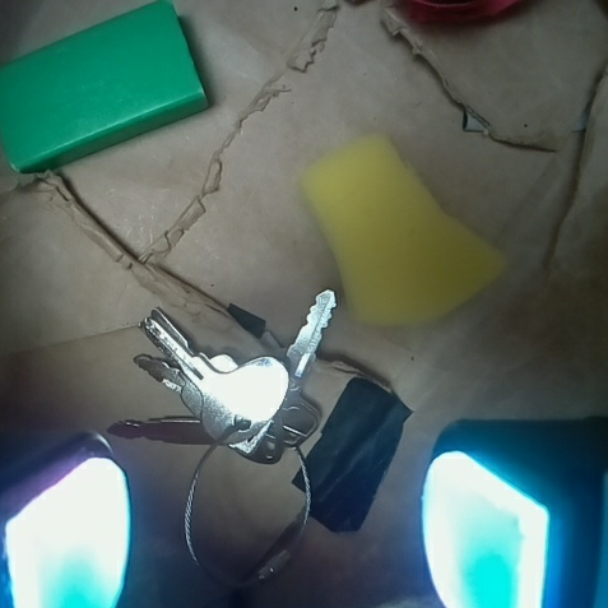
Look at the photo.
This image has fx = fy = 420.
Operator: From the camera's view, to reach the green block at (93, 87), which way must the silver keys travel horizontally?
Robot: left
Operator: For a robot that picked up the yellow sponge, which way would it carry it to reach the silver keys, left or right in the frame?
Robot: left
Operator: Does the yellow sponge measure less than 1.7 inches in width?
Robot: Yes.
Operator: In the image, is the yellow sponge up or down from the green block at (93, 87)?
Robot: down
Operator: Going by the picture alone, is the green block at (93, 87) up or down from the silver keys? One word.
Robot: up
